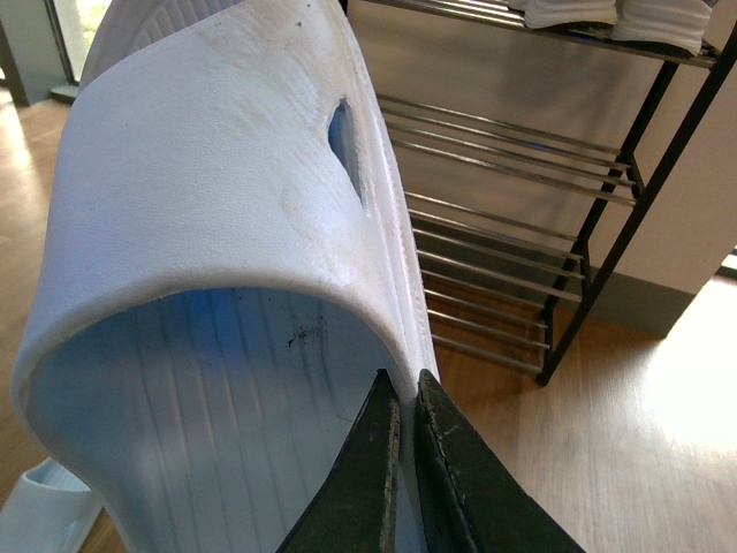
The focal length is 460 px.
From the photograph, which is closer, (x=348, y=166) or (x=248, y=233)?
(x=248, y=233)

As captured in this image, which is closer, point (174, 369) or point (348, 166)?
point (348, 166)

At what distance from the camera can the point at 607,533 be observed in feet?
1.974

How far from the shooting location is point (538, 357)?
824 millimetres

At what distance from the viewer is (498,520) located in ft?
0.199

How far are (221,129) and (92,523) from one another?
671mm

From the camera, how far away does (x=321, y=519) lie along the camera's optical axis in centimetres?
6.0

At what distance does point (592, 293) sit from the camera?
0.662 metres

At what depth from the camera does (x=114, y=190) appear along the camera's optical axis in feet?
0.256

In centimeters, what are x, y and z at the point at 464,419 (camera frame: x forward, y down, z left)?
(8.1, 2.4, -1.7)

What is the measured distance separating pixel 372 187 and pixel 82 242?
2.22 inches

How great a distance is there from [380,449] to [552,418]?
74.6 centimetres

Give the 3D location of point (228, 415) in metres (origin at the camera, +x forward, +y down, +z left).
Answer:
(0.133, 0.039, 0.041)

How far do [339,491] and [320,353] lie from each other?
7.0 centimetres

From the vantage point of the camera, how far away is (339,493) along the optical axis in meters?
0.064

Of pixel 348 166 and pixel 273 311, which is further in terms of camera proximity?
pixel 273 311

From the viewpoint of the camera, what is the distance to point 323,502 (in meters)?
0.062

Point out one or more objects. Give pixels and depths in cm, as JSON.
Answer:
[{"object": "held slipper", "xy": [219, 207], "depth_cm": 7.2}]
